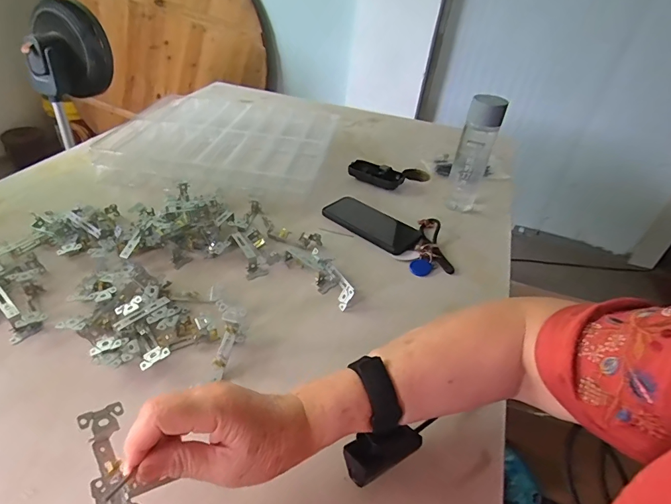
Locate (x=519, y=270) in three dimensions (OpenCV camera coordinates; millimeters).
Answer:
(924, 93, 2176)

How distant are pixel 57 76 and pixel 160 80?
0.765 m

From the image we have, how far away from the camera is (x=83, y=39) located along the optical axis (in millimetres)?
1382

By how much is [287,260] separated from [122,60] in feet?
6.795

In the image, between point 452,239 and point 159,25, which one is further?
point 159,25

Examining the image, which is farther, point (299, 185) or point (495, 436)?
point (299, 185)

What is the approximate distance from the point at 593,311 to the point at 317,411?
0.225 m

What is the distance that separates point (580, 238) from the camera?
2385 mm

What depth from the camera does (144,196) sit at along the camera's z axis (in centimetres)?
73.9

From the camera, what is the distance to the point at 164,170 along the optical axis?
2.421 ft

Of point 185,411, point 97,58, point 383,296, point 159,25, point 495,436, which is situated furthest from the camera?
point 159,25

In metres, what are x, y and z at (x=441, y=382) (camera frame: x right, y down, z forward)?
(0.088, 0.110, 0.356)

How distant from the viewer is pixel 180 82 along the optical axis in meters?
2.118

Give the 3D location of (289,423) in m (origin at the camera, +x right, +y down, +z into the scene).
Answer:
(-0.037, 0.133, 0.315)

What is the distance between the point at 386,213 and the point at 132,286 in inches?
17.54

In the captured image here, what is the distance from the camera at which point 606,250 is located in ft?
7.983

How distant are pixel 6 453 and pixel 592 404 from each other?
0.502 m

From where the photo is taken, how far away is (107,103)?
215.3 cm

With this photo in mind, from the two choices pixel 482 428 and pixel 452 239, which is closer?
pixel 482 428

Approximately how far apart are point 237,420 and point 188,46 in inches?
85.75

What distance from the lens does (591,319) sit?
327 mm

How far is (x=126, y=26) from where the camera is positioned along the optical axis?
6.533ft

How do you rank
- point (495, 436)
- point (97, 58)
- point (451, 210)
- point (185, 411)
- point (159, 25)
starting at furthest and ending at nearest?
point (159, 25)
point (97, 58)
point (451, 210)
point (495, 436)
point (185, 411)
